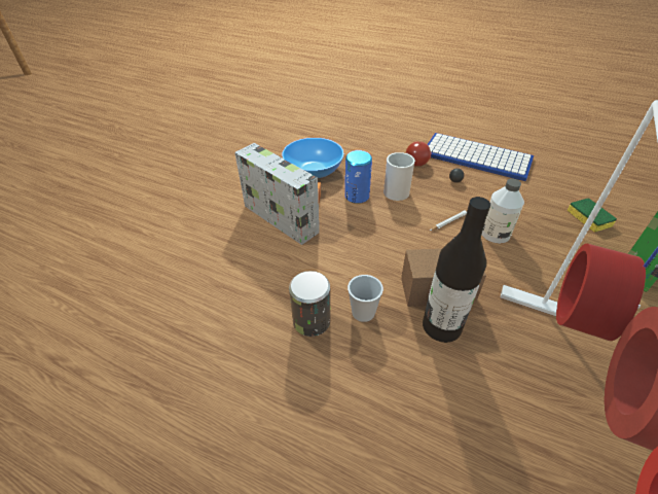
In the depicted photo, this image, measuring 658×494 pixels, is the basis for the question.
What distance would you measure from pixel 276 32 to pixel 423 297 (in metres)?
1.801

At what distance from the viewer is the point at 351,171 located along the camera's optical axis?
101.7cm

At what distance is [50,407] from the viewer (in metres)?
0.693

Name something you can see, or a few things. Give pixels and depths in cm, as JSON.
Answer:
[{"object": "bottle", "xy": [504, 212], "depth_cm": 91.0}, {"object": "cup", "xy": [364, 291], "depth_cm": 82.2}, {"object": "box", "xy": [279, 192], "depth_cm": 91.9}]

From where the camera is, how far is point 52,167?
1.218m

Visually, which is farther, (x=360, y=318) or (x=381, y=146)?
(x=381, y=146)

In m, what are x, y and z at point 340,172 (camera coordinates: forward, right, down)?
(1.187, 0.034, -0.214)

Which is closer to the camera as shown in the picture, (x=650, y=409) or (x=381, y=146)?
(x=650, y=409)

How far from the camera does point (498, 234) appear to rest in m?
0.952

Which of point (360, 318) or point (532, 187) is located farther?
point (532, 187)

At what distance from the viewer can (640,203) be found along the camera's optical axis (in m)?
1.074

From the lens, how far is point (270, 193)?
94.7 centimetres

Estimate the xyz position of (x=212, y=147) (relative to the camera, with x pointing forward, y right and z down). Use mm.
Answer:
(1291, -365, -310)

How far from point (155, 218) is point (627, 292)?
98.0 centimetres

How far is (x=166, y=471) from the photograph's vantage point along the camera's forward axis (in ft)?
2.032

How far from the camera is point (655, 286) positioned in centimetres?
87.1

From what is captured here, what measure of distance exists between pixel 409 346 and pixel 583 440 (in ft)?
0.989

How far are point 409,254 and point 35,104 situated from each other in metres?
1.524
